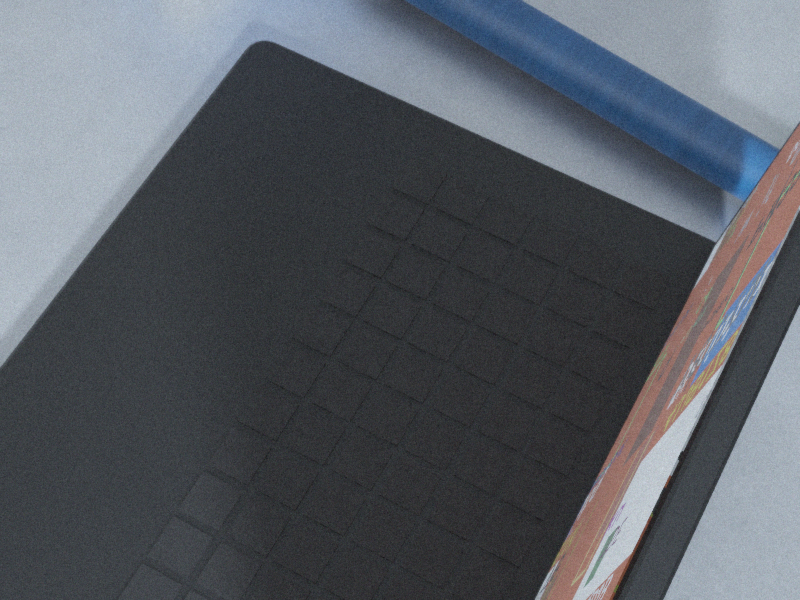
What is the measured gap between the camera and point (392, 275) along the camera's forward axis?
0.53 meters

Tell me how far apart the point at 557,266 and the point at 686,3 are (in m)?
0.16

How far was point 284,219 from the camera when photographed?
21.50 inches

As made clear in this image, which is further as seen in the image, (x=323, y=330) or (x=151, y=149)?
(x=151, y=149)

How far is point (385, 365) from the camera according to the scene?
0.52 m

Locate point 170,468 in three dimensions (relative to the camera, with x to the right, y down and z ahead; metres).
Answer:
(-0.080, 0.058, 0.494)

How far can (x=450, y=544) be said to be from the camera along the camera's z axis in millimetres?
483

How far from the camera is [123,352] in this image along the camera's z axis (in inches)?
20.31

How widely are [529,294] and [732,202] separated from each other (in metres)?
0.10

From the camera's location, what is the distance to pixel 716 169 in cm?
55.7

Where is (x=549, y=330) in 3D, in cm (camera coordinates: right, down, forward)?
(5.5, 1.1, 52.5)

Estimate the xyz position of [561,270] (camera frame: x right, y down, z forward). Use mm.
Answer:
(61, -11, 539)

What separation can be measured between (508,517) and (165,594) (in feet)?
0.39

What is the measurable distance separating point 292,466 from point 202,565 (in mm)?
46

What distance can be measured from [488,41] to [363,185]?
0.09 m

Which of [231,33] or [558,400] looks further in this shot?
[231,33]

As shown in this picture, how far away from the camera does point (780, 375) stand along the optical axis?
53.3 centimetres

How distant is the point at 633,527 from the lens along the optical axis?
31.5 cm

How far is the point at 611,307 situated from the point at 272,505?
0.15 metres

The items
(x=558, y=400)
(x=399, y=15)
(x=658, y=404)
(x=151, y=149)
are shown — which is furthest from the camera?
(x=399, y=15)

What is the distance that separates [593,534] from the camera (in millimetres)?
394

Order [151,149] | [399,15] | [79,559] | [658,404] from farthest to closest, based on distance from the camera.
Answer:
[399,15] > [151,149] > [79,559] > [658,404]
